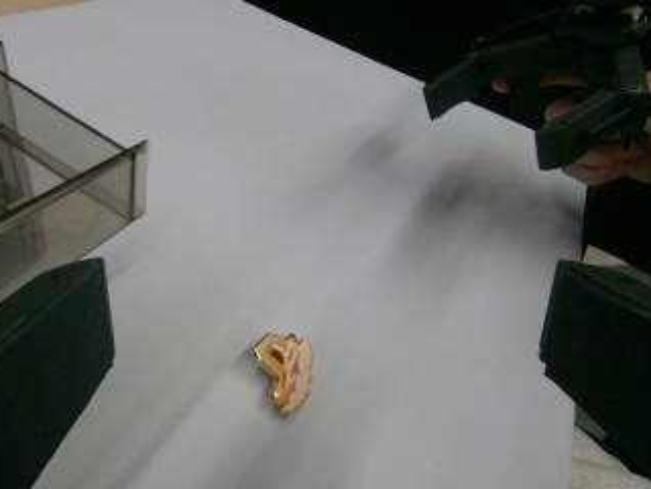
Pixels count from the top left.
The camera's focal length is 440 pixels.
Prompt: For pixel x=27, y=259 and the trinket located at x=287, y=373, which is farther from the camera?
Response: the trinket located at x=287, y=373

Prompt: Checking: how far is pixel x=517, y=227 from my camera right now?
Response: approximately 13.5 inches

Prompt: Could you estimate how far pixel x=78, y=253 is from the camera?
Response: approximately 4.9 inches

Prompt: Is it pixel x=196, y=424 or pixel x=389, y=284 that's closer to the camera?
Response: pixel x=196, y=424

Prompt: How far off is pixel x=64, y=465 from the trinket located at x=287, y=373?
Response: approximately 3.5 inches

Prompt: Can you estimate how far pixel x=196, y=424 is from pixel x=399, y=369?
Response: approximately 3.9 inches

Prompt: Need depth of pixel x=399, y=369 from the camera.
Response: approximately 8.6 inches

Prompt: Based on this photo, what's the distance between pixel x=78, y=253 and pixel x=389, y=284?
Response: approximately 6.9 inches

